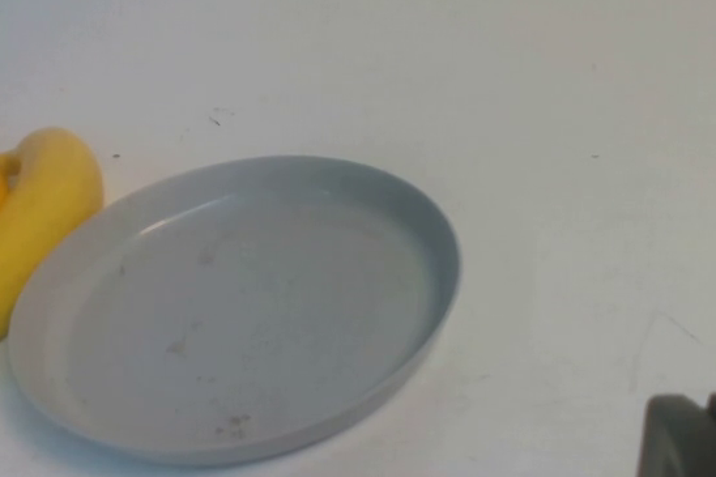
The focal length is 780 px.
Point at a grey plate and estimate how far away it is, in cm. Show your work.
Location: (237, 306)
Edges: (12, 373), (459, 253)
Size in the image = √((459 − 12)² + (373 − 253)²) = 463 px
Physical size ≈ 18.6 cm
Distance from the camera = focal length × physical size / size in the image = 780 × 18.6 / 463 = 31.3 cm
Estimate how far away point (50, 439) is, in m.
0.294
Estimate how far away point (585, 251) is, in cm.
35.4
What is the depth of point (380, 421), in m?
0.290
